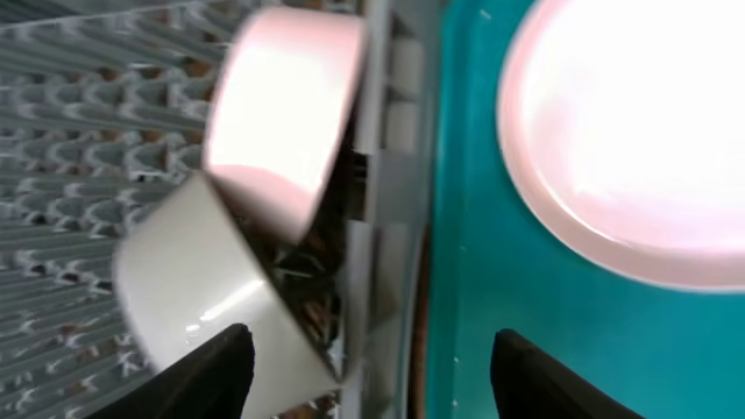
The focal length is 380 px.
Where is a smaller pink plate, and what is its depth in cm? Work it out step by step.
Position in the image: (285, 116)
Endpoints: (214, 94), (344, 136)
Apparent span = sqrt((344 - 214)**2 + (136 - 94)**2) = 137 px
Real span ~ 5.5 cm
Depth = focal length * real span / apparent span = 380 * 5.5 / 137 = 15.3 cm
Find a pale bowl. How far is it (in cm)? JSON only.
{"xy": [199, 279], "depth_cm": 12.9}
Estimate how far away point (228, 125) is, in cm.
14.9
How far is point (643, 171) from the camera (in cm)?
20.4
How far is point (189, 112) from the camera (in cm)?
31.1
